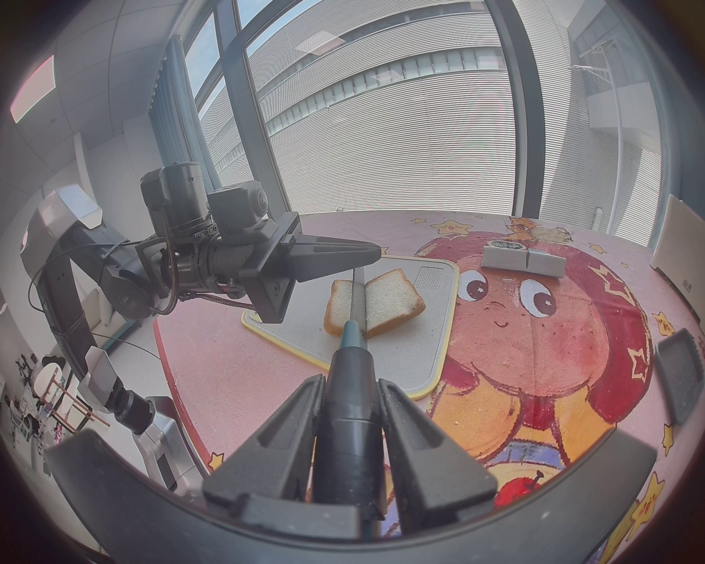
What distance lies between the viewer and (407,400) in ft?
0.222

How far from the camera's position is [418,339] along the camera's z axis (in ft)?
0.541

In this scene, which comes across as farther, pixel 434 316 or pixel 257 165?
pixel 257 165

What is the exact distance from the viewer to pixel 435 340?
159 millimetres

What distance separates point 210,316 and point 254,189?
0.844 ft

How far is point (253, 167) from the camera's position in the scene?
3.563 ft

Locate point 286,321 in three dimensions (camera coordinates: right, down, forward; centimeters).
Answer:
(-7.9, 4.7, 22.2)

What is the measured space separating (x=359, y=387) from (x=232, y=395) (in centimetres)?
16.4

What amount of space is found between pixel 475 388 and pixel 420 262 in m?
0.184

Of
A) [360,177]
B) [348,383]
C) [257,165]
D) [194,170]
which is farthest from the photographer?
[257,165]

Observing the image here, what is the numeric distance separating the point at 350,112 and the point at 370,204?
49.3cm

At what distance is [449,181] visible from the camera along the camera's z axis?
72.7cm

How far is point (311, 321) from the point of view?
215 millimetres

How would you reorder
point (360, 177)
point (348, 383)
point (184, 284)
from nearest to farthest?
point (348, 383) < point (184, 284) < point (360, 177)

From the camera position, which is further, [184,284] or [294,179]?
[294,179]

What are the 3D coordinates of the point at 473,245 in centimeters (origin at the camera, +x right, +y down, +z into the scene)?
(20.5, -6.2, 28.5)

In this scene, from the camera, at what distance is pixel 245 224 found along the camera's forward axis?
5.02 inches

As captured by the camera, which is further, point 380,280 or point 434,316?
point 380,280

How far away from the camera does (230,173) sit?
148.6 centimetres

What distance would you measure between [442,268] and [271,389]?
0.246 m

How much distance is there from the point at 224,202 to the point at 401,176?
35.75 inches

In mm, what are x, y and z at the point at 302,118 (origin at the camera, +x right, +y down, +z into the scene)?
(-285, -941, 871)

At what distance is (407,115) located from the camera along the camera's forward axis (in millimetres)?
639
